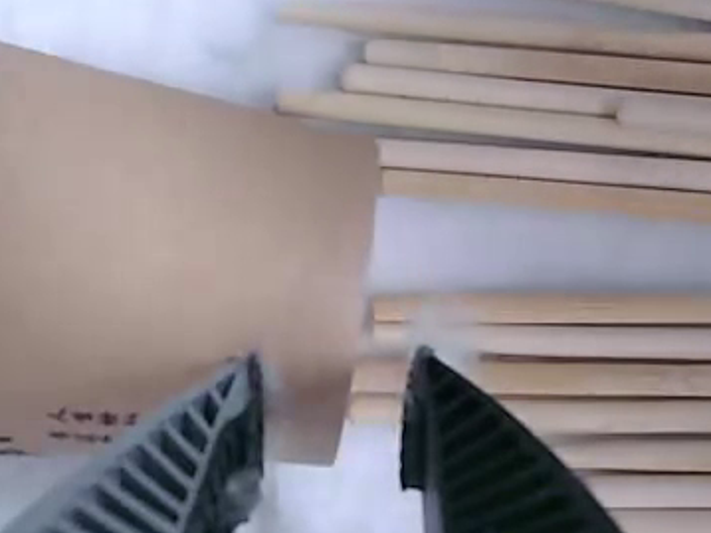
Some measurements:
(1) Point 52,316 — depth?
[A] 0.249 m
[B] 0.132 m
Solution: B
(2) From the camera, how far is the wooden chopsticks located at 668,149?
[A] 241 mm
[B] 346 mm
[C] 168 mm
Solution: C
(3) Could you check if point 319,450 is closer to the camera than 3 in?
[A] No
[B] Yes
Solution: A
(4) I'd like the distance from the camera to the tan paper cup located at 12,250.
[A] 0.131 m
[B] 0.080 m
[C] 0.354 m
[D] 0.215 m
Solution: A
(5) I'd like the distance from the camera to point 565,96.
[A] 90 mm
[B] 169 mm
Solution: B
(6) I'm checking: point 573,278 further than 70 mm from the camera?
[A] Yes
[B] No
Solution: A
